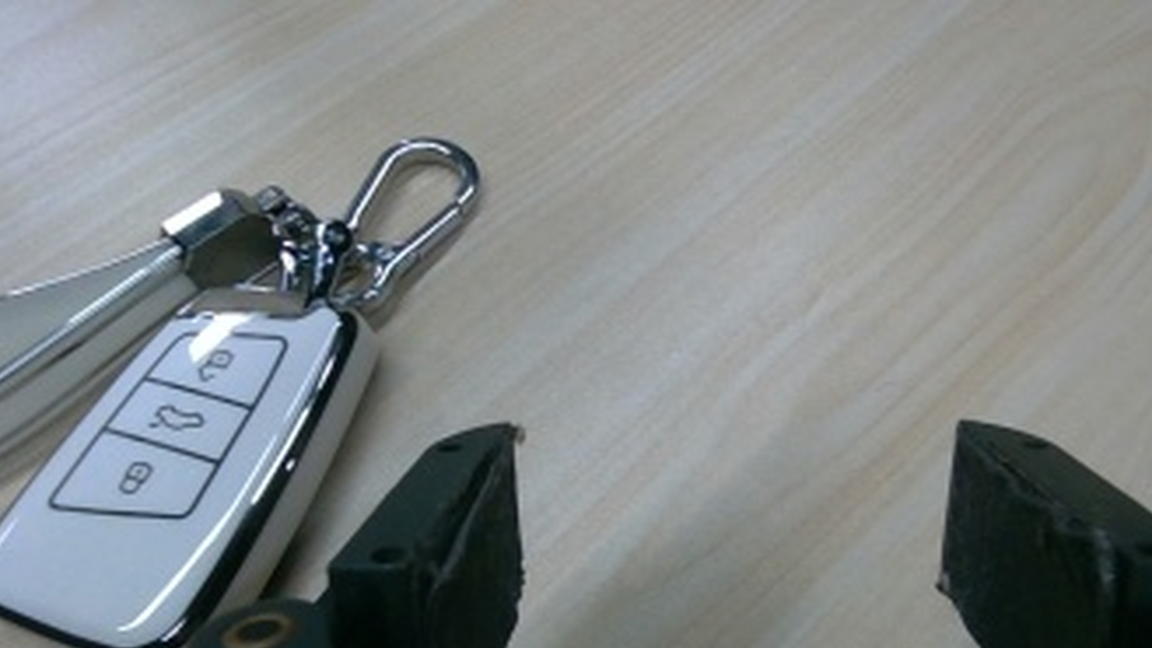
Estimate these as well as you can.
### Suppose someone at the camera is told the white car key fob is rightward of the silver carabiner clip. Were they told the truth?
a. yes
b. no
b

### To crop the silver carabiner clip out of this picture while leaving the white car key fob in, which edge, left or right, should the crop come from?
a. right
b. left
a

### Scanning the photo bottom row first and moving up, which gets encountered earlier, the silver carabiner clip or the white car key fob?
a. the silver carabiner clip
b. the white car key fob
b

